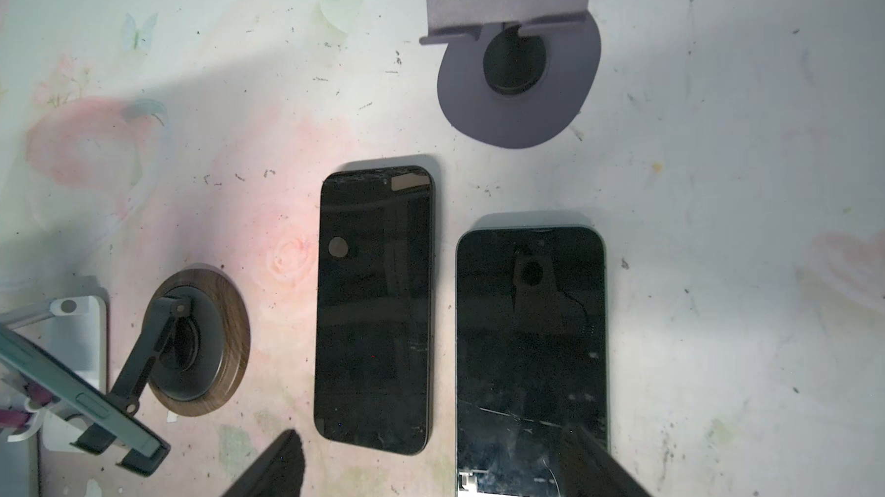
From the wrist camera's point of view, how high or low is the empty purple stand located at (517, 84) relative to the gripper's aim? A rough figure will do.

8 cm up

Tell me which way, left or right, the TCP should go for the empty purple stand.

right

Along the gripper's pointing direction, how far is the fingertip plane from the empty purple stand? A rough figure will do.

14 cm

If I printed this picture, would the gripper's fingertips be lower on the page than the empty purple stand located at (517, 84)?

yes

